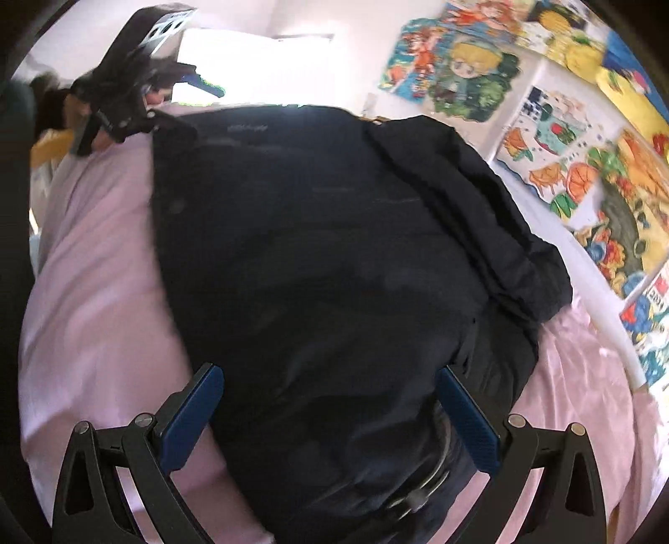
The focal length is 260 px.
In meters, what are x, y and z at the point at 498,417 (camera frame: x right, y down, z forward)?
(0.055, 0.042, 0.063)

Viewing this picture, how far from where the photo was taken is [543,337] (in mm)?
259

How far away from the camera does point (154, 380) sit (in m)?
0.092

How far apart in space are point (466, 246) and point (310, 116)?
299 millimetres

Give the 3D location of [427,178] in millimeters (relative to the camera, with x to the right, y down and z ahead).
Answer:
(146, -170, 341)

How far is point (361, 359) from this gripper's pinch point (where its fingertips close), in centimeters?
2.3

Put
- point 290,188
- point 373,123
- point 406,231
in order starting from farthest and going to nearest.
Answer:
point 373,123, point 406,231, point 290,188

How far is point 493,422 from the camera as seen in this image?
62 mm

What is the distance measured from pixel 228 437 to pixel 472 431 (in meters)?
0.097

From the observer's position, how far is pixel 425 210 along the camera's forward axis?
310 millimetres

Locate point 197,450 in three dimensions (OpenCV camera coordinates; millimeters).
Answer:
(-58, 69, 84)

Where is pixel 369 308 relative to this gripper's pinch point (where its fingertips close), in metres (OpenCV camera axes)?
(0.020, -0.027, 0.009)

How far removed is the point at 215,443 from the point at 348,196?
8.87 inches

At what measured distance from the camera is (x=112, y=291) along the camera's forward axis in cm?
10.6

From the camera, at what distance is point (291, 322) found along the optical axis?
12.1 cm

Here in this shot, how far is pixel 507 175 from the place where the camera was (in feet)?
1.641

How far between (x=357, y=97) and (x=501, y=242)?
92.1 cm

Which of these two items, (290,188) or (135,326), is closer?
(135,326)

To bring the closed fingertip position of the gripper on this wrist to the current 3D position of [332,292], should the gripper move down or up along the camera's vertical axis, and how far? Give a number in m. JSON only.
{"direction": "up", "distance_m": 0.035}

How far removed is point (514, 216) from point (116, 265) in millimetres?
489

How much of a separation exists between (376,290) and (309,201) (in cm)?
9.8

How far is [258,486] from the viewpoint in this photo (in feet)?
0.265

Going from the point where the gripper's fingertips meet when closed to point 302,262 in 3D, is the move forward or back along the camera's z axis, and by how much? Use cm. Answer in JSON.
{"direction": "forward", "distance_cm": 2.4}

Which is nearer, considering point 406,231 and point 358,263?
point 358,263

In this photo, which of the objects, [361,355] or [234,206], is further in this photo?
[234,206]

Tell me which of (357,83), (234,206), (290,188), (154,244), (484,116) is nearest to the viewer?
(154,244)

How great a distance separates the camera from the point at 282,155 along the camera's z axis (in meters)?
0.213
